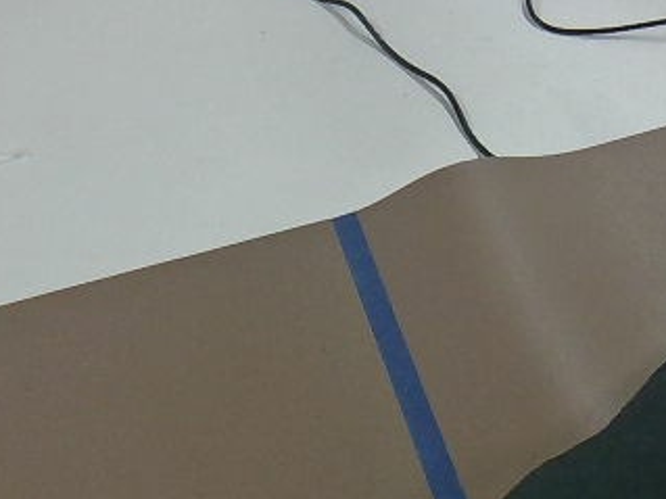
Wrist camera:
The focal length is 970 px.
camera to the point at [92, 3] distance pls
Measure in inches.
Maybe 26.4 inches.
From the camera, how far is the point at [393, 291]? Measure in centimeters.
Roughly 36.8 centimeters from the viewpoint.
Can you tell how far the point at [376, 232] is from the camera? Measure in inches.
That's 15.2 inches.
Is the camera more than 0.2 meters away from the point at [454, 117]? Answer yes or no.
Yes.
